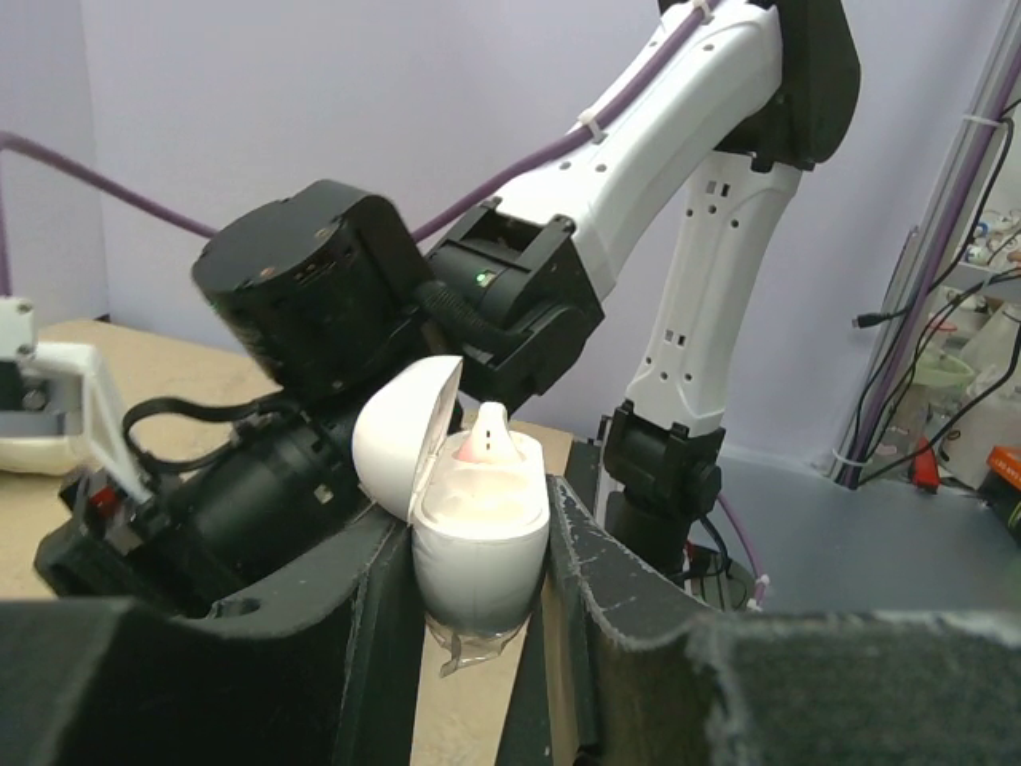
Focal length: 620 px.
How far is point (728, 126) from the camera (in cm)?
33.3
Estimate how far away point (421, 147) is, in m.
0.735
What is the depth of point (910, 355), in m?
0.694
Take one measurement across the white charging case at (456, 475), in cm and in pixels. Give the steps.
Real size ~ 5.1 cm
Endpoints: (402, 373), (528, 610)
Size in pixels = sqrt((528 - 402)**2 + (610 - 373)**2) = 268 px
